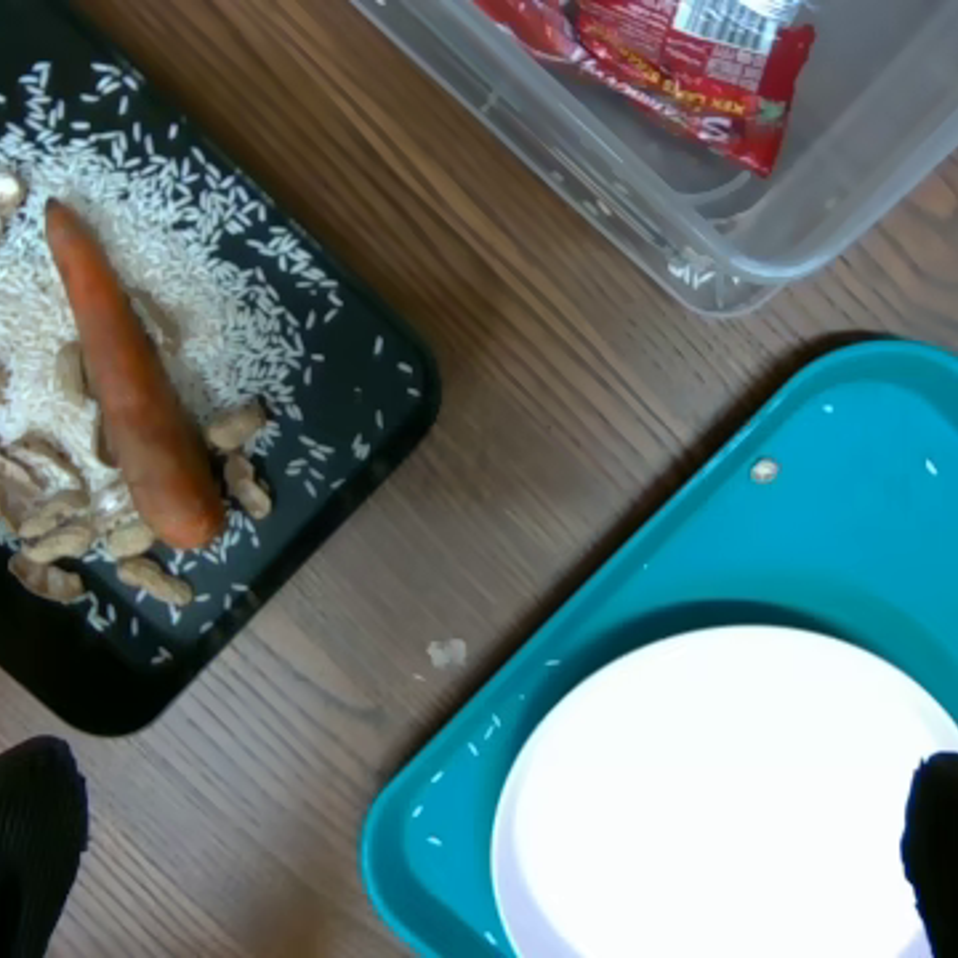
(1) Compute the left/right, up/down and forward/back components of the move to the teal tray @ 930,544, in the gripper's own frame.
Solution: 15.9 centimeters to the right, 8.8 centimeters down and 20.5 centimeters forward.
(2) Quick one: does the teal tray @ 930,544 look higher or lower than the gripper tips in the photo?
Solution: Higher.
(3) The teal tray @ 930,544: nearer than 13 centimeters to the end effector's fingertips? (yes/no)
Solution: No.
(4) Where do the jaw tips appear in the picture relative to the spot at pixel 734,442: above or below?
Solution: Below.
